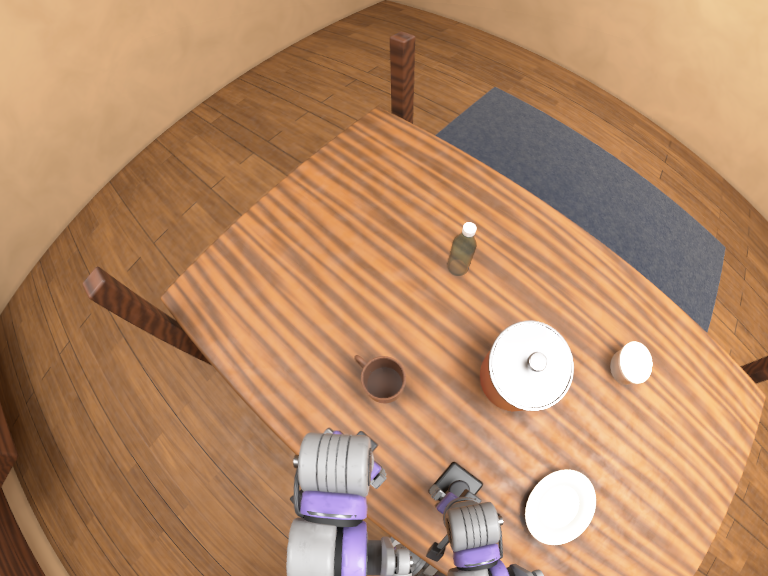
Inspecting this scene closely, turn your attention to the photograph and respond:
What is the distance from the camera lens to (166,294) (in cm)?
90.3

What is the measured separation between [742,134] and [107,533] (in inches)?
205.65

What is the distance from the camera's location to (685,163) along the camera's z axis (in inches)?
87.03

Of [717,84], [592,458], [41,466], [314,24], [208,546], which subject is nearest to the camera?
[592,458]

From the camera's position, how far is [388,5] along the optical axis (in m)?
3.228

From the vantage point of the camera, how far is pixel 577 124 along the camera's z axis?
2.341m

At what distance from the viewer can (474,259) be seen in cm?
91.2

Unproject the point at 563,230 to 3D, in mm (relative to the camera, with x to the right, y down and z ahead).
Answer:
(508, -163, 941)

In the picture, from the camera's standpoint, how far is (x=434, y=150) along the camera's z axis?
42.12 inches

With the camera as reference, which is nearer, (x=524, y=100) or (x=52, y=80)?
(x=52, y=80)

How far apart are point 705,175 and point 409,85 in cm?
290.2

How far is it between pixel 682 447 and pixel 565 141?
2.193m

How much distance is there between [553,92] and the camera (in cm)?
250.5

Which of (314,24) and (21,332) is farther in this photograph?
(314,24)

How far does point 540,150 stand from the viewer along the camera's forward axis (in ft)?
7.185

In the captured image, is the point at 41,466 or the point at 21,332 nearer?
the point at 41,466

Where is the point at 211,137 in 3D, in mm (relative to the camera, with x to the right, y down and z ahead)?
(-1306, -1139, 2395)

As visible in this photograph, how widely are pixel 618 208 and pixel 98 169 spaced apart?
3802 mm

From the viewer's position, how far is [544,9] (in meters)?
2.329

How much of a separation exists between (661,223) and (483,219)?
1.893 metres

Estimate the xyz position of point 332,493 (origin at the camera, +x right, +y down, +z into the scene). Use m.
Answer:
(-0.051, 0.203, 0.320)

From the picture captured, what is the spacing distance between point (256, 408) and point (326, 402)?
168 millimetres

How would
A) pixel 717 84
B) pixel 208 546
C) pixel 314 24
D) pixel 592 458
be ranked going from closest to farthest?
pixel 592 458 < pixel 208 546 < pixel 717 84 < pixel 314 24
